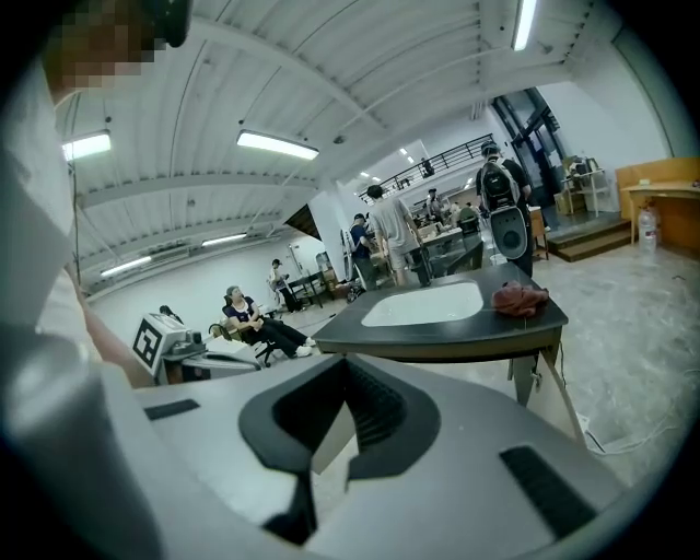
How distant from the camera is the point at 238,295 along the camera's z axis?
85.72 inches

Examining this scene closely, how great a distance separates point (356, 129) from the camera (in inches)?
88.25

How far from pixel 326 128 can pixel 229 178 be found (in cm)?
171.1

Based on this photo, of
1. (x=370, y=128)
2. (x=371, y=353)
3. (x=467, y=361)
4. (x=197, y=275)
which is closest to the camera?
(x=467, y=361)

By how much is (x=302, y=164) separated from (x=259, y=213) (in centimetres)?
188.0

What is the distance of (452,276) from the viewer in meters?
0.721

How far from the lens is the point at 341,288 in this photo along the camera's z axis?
412.7 centimetres

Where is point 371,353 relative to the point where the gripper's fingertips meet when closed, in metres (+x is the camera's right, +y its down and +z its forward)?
(0.088, 0.213, 0.406)

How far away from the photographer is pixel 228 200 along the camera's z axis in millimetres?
2744

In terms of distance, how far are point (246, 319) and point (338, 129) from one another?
3.243 m

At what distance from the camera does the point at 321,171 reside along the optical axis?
3.278m

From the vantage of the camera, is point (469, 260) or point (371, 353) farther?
point (469, 260)

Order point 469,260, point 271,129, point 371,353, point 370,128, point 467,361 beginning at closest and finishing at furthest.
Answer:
point 467,361, point 371,353, point 469,260, point 271,129, point 370,128

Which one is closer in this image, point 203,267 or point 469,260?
point 469,260

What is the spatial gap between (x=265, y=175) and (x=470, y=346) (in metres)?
3.555

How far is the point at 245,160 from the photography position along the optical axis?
6.629ft

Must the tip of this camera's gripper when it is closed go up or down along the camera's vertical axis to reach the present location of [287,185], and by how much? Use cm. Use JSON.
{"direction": "up", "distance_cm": 184.2}

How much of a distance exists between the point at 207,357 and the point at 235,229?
4.586 metres

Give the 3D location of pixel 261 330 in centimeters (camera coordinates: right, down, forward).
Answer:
(-119.3, 80.6, 210.4)

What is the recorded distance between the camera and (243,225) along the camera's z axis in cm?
374.7

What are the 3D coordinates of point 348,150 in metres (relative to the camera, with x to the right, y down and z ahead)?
(0.028, -2.421, 2.807)

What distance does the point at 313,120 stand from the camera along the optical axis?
1784mm

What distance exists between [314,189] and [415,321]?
4.019 metres

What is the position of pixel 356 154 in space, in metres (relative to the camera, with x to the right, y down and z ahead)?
(0.188, -2.456, 2.982)

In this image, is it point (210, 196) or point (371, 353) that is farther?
point (210, 196)

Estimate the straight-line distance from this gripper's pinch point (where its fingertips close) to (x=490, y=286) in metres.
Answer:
0.635

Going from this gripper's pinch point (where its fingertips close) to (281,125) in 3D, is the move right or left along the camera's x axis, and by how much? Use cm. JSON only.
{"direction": "left", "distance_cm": 84.7}
